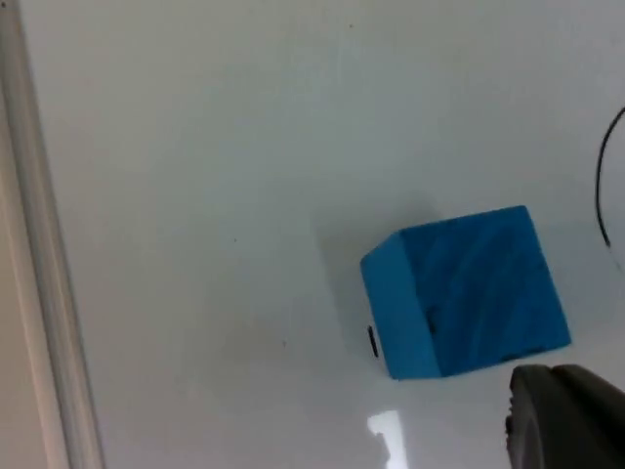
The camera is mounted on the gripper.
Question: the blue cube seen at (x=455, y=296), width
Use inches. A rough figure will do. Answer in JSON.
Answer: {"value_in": 3}

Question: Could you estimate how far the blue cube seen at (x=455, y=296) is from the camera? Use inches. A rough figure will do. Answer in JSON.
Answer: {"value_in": 8}

